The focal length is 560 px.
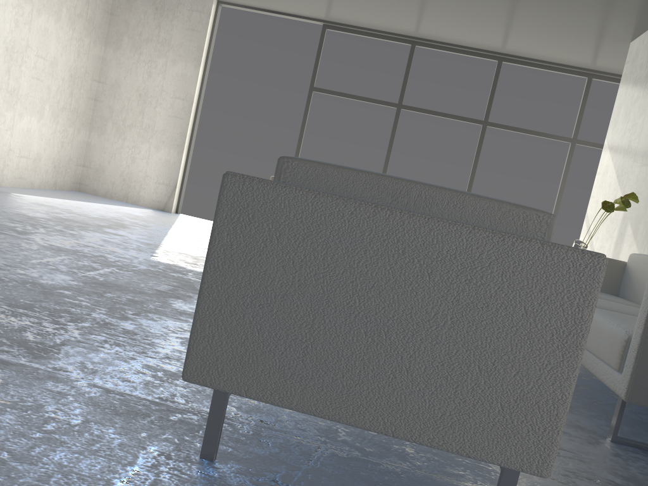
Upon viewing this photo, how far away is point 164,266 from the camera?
319 centimetres

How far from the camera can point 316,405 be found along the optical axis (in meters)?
1.11

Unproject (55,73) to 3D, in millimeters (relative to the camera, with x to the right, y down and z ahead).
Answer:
(-2776, -1756, 5798)

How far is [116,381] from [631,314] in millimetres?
2103

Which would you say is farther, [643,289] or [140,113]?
[140,113]

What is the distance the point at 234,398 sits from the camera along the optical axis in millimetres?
1521

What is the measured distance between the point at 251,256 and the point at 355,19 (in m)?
5.51

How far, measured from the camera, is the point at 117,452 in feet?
3.67

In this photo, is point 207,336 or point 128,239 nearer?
point 207,336

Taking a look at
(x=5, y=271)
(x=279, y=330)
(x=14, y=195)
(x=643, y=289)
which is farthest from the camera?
(x=14, y=195)

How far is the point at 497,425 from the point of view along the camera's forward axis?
106cm

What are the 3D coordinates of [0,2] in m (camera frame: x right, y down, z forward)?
(-2.81, -2.09, 4.87)

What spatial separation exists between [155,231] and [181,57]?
2712 mm

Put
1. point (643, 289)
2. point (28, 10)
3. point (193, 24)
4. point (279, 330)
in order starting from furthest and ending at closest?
point (193, 24), point (28, 10), point (643, 289), point (279, 330)

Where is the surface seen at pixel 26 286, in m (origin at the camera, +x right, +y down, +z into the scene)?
(-1.14, 0.17, 2.15)

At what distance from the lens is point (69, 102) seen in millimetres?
6152

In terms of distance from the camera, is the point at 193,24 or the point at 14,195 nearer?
the point at 14,195

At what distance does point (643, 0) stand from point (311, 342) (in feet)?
14.3

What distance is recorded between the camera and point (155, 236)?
4.32m

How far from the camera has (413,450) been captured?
4.72ft

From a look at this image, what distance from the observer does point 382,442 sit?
4.74ft

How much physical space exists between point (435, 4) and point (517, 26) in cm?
80

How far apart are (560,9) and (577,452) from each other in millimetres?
4079
